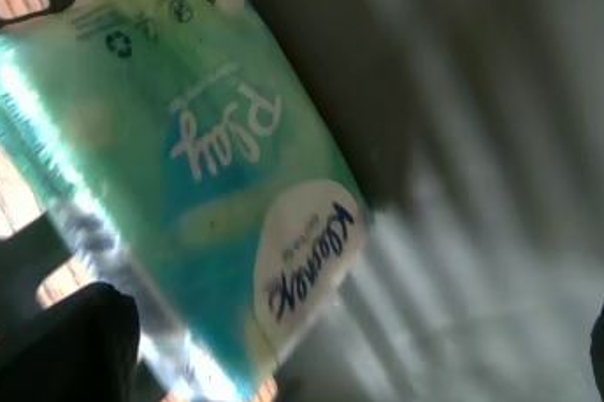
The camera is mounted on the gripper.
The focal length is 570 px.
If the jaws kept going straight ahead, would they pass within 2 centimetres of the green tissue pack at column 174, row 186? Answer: No
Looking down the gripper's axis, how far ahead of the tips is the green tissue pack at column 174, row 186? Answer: 0.4 inches
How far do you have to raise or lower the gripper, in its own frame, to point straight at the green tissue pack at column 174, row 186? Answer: 0.8 inches up
